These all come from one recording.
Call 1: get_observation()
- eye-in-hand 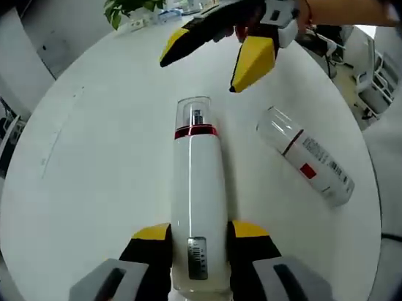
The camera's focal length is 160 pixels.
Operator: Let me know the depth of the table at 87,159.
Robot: 18.0 centimetres
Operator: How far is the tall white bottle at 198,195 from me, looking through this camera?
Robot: 10.0 centimetres
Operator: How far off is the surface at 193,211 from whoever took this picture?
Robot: 9.5 centimetres
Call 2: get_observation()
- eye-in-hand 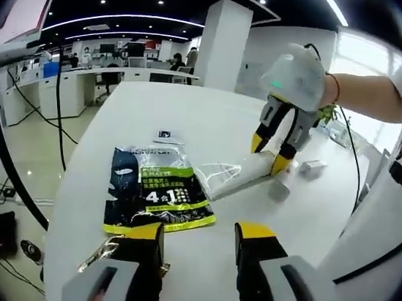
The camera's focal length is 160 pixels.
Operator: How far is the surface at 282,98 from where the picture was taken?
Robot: 16.1 centimetres
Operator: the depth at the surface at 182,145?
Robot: 28.1 centimetres
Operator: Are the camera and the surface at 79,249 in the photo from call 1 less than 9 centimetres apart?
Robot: No
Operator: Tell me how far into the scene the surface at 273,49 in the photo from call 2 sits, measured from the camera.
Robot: 257.1 centimetres
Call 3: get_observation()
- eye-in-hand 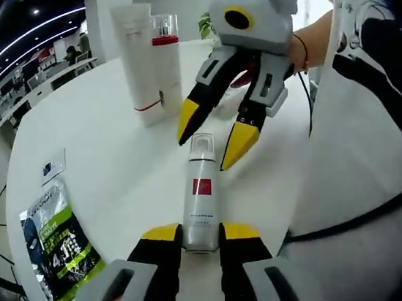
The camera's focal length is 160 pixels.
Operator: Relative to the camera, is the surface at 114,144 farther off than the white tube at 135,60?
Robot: Yes
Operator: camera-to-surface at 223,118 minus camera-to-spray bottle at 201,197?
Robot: 13.0 centimetres
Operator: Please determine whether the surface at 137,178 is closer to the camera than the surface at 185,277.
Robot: No
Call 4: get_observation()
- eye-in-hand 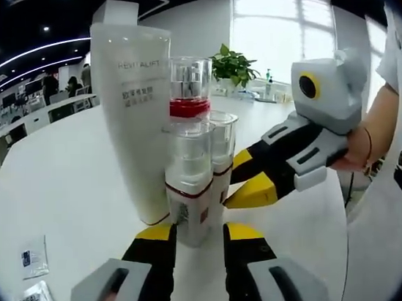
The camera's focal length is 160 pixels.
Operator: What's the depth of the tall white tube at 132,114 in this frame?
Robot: 8.1 centimetres
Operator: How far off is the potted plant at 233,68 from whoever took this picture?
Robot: 91.3 centimetres
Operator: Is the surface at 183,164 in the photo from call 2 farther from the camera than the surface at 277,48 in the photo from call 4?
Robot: No
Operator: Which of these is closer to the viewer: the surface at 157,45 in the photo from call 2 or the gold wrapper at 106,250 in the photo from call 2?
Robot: The gold wrapper at 106,250 in the photo from call 2
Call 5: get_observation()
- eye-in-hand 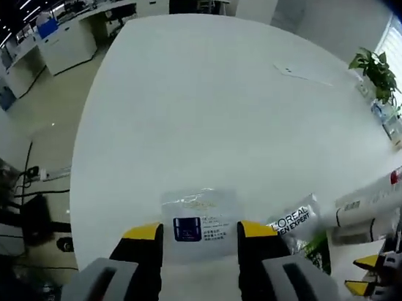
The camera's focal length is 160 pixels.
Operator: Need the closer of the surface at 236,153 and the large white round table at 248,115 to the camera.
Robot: The surface at 236,153
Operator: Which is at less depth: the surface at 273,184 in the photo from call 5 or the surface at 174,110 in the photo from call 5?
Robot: The surface at 273,184 in the photo from call 5
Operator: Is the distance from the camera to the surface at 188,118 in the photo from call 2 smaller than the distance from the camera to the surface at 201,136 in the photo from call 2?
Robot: No
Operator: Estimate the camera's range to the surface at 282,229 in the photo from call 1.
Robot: 11.1 centimetres
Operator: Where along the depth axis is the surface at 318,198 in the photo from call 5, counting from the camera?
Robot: 17.7 centimetres
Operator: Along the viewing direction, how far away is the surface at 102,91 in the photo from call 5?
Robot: 22.8 centimetres
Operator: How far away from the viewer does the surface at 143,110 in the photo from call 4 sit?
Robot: 8.6 centimetres
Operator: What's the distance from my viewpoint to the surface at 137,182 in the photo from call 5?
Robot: 16.5 centimetres
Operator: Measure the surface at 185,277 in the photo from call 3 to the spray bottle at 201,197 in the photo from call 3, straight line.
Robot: 7.2 centimetres
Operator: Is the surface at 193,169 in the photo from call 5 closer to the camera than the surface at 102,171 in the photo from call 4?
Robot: Yes
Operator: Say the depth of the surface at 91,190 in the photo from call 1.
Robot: 15.4 centimetres
